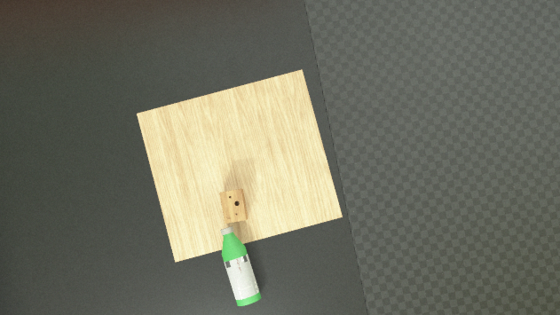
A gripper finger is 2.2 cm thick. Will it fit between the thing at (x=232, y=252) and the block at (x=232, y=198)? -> no
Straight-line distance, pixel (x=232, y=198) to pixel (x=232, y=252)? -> 12.3 cm
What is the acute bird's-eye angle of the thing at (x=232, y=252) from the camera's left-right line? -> 72°
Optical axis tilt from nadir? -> 4°
